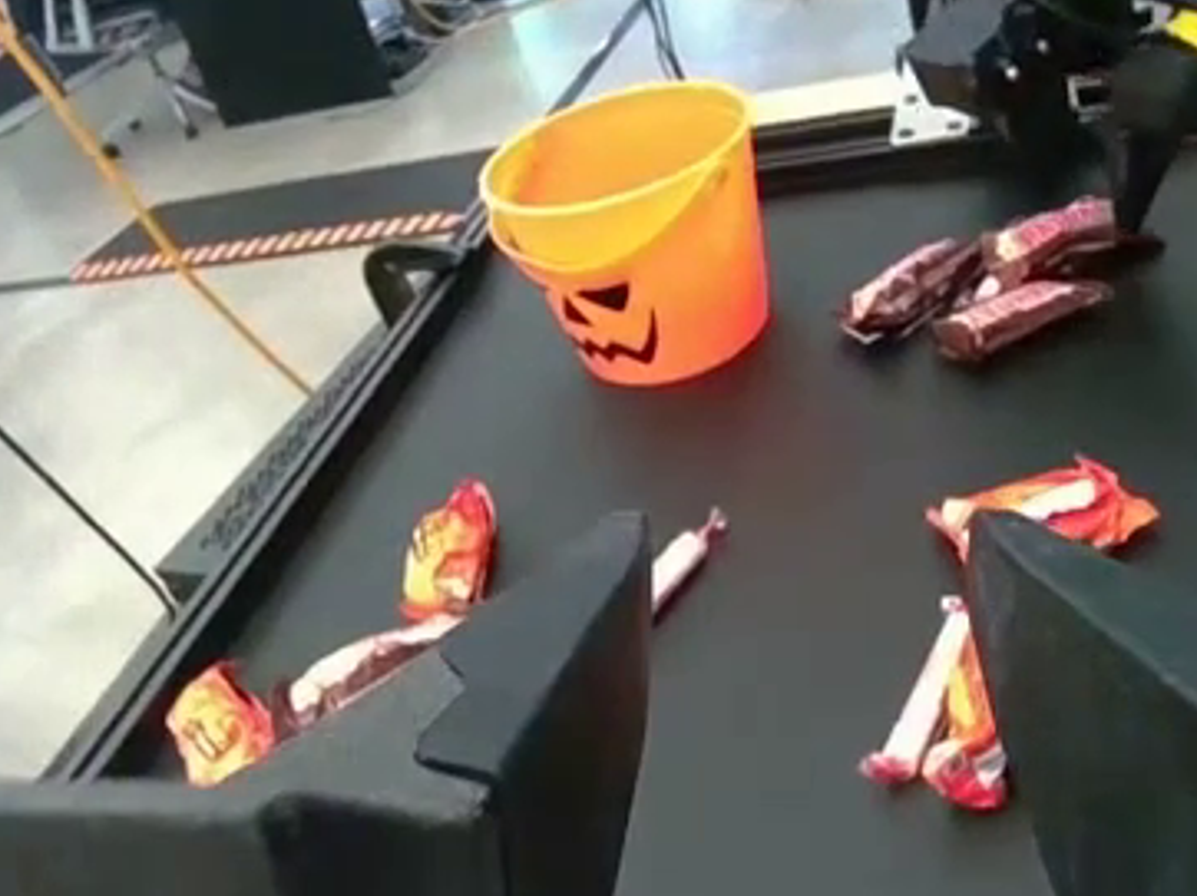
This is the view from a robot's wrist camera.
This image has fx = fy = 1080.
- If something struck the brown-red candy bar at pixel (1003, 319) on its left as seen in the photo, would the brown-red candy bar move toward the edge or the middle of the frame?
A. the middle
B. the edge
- B.
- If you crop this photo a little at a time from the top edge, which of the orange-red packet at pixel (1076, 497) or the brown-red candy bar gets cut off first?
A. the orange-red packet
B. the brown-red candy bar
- B.
